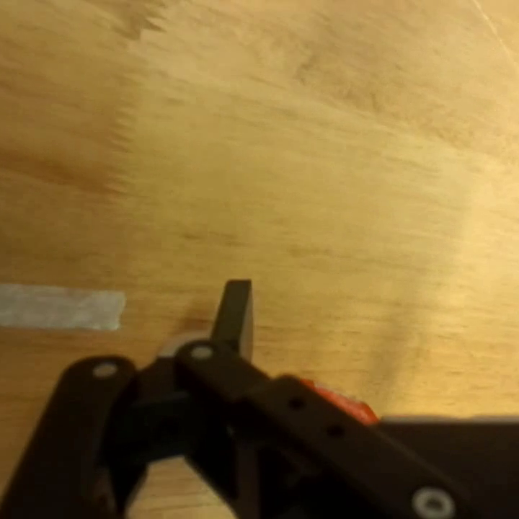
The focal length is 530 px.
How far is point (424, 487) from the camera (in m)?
0.070
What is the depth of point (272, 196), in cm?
17.9
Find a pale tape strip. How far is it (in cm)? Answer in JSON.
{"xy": [47, 306], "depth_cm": 15.7}
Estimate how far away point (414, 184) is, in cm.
20.4
